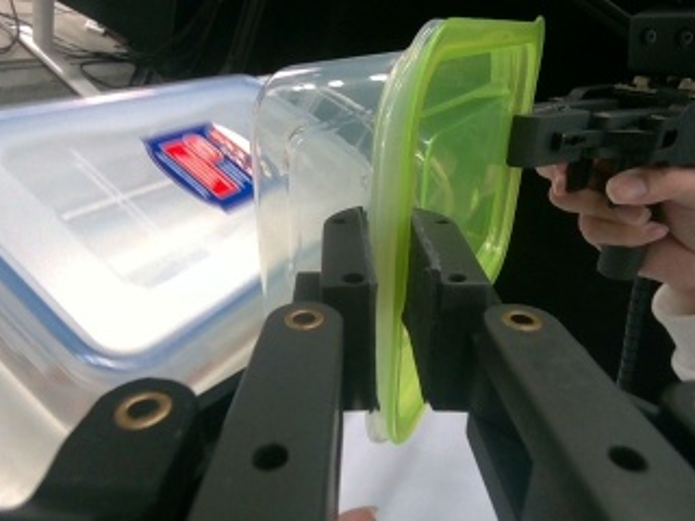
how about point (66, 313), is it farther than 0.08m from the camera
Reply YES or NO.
YES
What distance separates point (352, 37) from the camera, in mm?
1482mm
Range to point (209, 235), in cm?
18.8cm
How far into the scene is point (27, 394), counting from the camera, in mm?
186mm
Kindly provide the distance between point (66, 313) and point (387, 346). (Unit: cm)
10.2cm
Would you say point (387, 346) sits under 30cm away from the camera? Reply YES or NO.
YES
